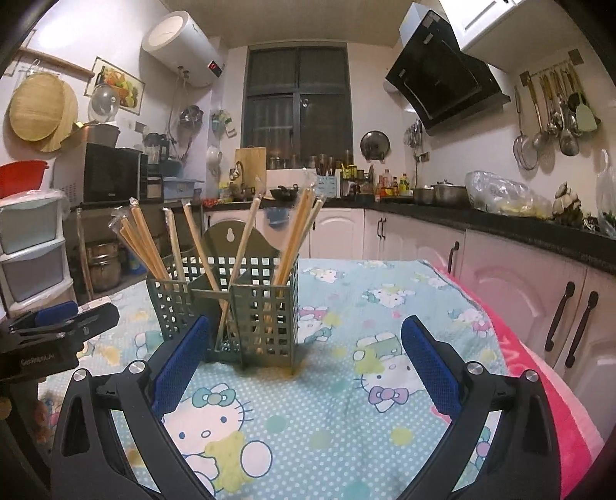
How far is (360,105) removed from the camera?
2.04 metres

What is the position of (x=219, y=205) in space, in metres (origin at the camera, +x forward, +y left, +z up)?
(1.731, 0.671, 0.369)

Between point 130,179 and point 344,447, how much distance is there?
1.28 meters

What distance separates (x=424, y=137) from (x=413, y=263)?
1552 mm

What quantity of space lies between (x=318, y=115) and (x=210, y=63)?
1.23 metres

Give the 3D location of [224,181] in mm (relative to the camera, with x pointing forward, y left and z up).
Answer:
(2190, 811, 708)

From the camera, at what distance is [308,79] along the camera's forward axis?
2102 millimetres

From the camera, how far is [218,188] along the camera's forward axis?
2200 mm

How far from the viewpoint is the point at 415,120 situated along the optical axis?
5.815 ft

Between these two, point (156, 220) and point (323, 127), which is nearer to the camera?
point (156, 220)

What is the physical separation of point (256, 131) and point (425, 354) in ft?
8.68

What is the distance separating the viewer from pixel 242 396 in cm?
20.0

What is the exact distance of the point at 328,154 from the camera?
87.79 inches

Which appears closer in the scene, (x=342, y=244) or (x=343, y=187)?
(x=342, y=244)

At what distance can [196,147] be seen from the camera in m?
1.86

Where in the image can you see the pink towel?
[539, 369]

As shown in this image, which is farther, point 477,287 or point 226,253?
point 477,287

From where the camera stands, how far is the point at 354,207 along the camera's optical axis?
67.90 inches
